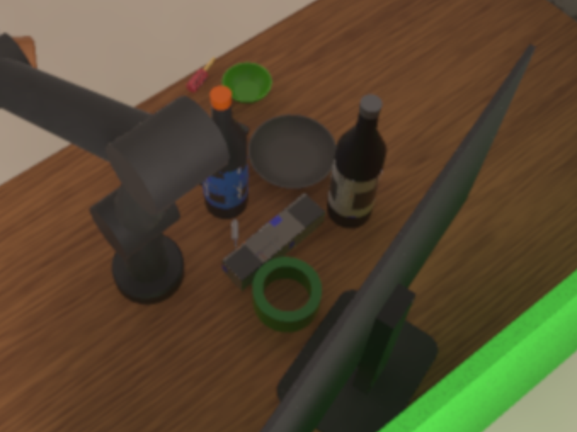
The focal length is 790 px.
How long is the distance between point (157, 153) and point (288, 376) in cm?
54.6

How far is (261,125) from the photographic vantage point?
4.635 ft

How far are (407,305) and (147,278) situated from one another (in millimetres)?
440

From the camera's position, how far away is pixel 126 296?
4.141 ft

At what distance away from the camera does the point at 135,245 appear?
43.17 inches

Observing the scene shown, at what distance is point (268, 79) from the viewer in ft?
4.835

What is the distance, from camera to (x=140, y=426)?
1182mm

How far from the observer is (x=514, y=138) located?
57.40 inches

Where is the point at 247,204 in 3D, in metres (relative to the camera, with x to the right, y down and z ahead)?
(-0.071, -0.019, 1.369)

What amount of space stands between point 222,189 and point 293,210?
130mm

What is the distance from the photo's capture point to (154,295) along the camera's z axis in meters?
1.246

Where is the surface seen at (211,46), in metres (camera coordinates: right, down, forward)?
(-0.269, -0.597, 2.753)

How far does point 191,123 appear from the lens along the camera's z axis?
0.798m

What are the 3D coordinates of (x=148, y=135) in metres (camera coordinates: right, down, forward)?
(-0.141, -0.081, 0.789)

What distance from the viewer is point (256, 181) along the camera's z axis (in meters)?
1.393

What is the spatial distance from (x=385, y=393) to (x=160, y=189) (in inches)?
22.85
